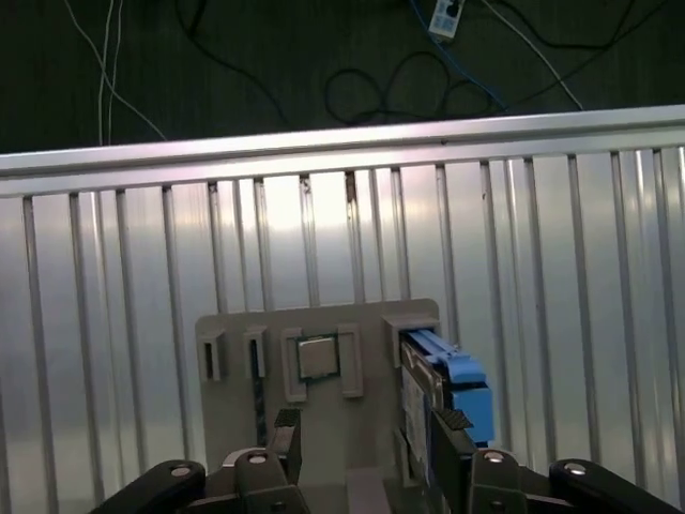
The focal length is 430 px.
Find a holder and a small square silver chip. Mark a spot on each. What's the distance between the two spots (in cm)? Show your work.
Holder: pixel (322, 322), depth: about 36.1 cm
Small square silver chip: pixel (318, 357), depth: about 35.3 cm
Offset across the image: about 2.7 cm
Depth offset = 36.1 - 35.3 = 0.8 cm
Straight-line distance = sqrt(offset across the image^2 + depth offset^2) = sqrt(2.7^2 + 0.8^2) = 2.8 cm
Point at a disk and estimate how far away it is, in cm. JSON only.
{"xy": [444, 387], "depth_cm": 21.5}
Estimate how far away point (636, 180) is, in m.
0.381
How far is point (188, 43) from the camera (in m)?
1.195
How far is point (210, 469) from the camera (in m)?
0.361
